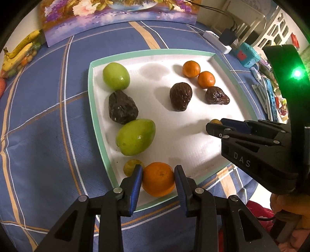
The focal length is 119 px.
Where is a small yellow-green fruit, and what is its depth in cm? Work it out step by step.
Pixel: (130, 166)
Opposite edges: (123, 171), (141, 161)
Size in the image = sqrt((141 - 123)^2 + (171 - 161)^2) = 21 px
Physical size ≈ 2.4 cm
Depth = focal length * physical size / size in the image = 119 * 2.4 / 21 = 13.6 cm
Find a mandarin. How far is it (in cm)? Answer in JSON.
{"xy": [158, 179], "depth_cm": 10.9}
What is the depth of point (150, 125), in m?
0.139
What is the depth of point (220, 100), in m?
0.181
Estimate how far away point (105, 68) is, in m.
0.142
